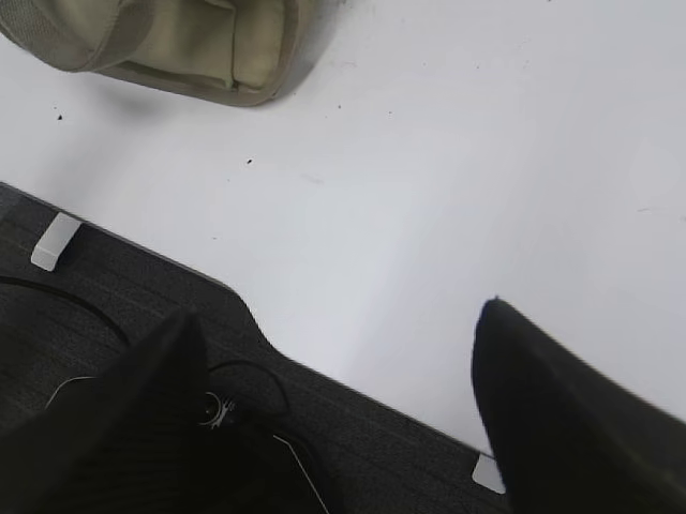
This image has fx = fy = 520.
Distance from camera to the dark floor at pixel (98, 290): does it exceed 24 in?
yes
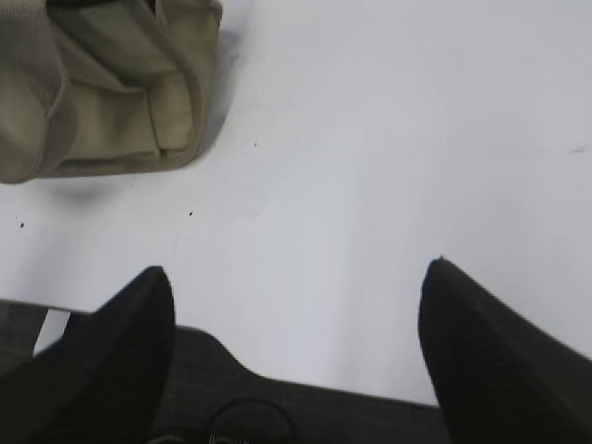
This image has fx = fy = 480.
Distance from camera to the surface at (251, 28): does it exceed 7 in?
yes
